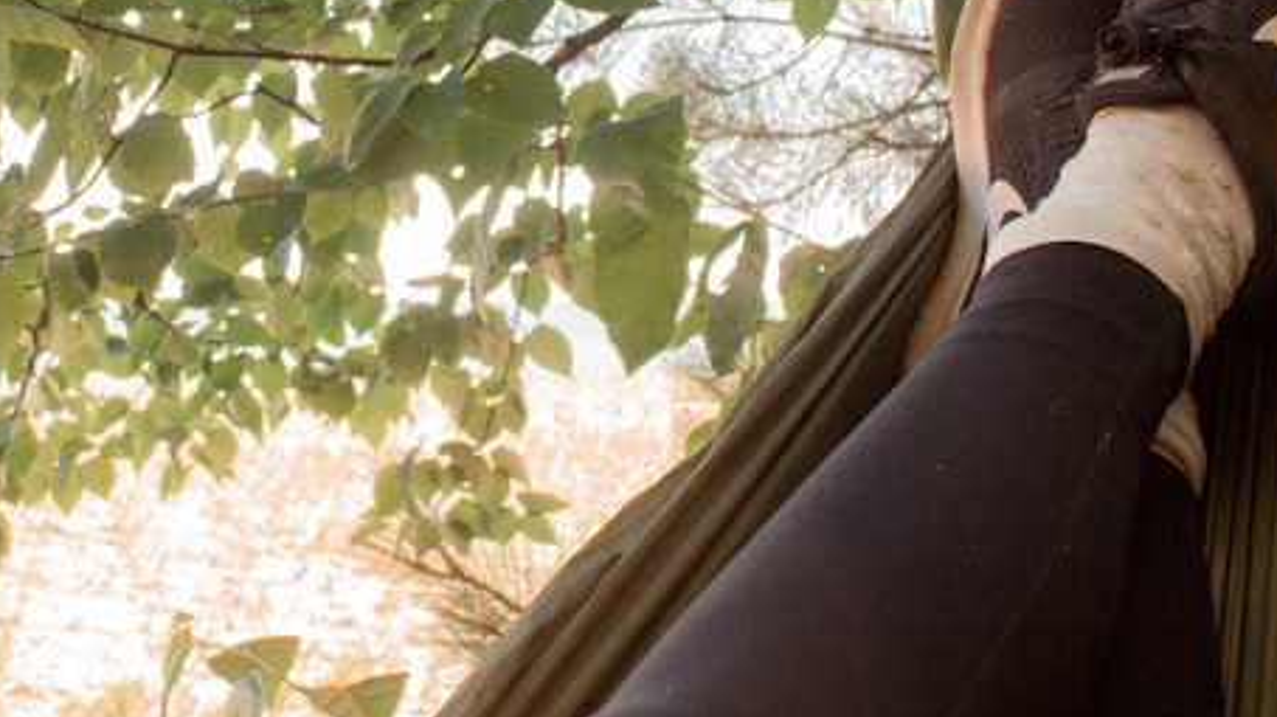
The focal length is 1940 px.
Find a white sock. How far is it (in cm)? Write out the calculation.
Position in the image: (1151, 209)
Edge pixels: (1061, 170), (1253, 257)
Apparent size = sqrt((1253 - 1061)^2 + (257 - 170)^2) = 211 px
Actual size: about 7.7 cm
Distance = focal length * actual size / apparent size = 1940 * 7.7 / 211 = 70.8 cm
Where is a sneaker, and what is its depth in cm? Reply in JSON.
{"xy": [1261, 26], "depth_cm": 76.8}
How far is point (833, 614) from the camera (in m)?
0.54
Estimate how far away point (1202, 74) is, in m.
0.75
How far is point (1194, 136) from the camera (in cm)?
74.4
